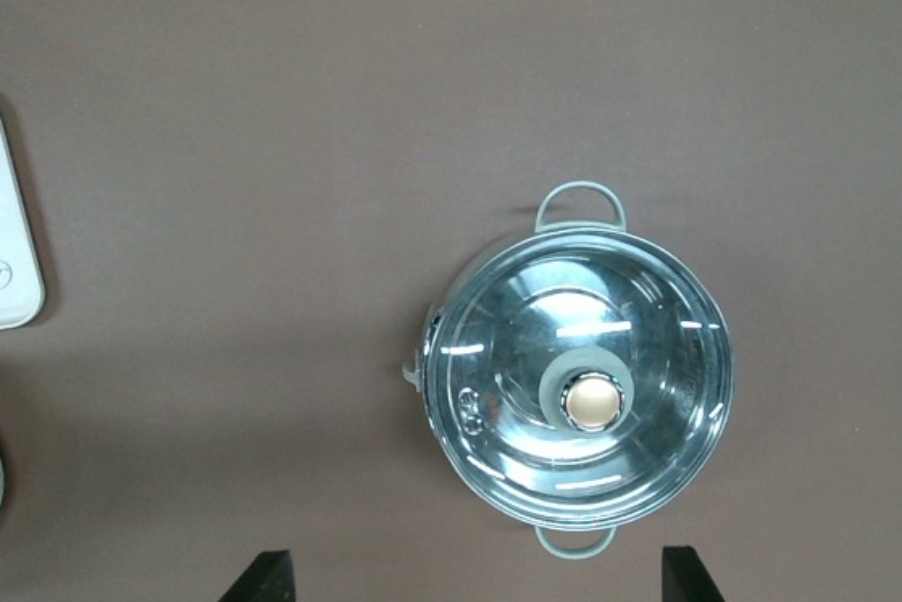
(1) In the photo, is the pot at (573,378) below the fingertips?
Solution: No
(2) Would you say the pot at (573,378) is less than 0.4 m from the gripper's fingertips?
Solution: Yes
